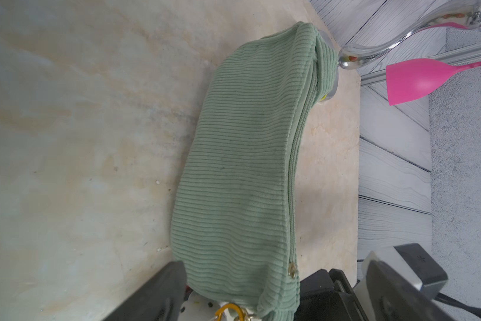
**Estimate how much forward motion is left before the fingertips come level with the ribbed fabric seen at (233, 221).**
6.6 centimeters

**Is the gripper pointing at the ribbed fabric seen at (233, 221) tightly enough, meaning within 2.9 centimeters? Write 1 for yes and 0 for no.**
0

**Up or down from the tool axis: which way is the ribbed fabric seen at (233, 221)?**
down

